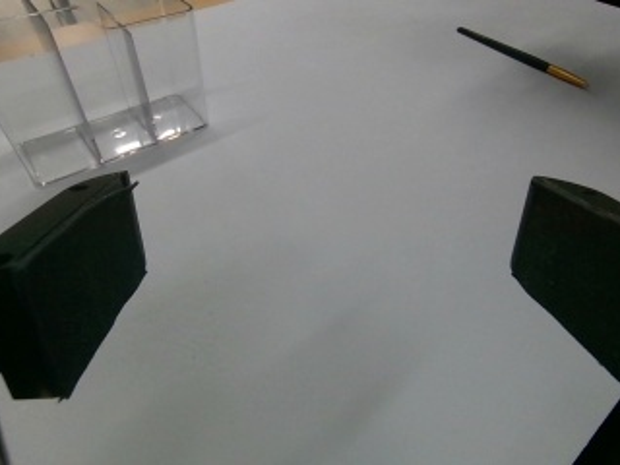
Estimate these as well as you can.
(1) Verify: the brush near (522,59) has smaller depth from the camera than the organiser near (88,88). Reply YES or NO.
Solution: NO
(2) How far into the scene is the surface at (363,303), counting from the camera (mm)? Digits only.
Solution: 221
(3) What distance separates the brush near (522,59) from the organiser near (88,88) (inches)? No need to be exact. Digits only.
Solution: 15
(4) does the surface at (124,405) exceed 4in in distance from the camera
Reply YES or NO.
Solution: YES
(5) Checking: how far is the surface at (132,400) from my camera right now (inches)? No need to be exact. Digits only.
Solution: 7
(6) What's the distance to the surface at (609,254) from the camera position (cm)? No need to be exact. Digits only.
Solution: 7
